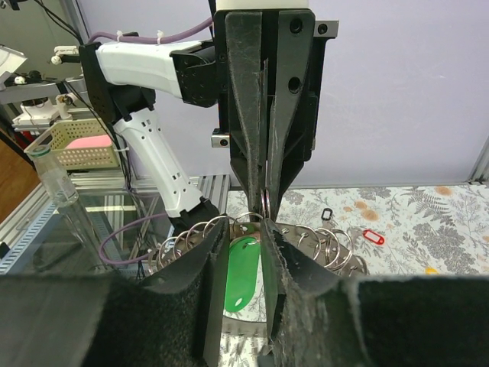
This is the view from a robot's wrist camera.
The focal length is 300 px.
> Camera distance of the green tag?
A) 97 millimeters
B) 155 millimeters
B
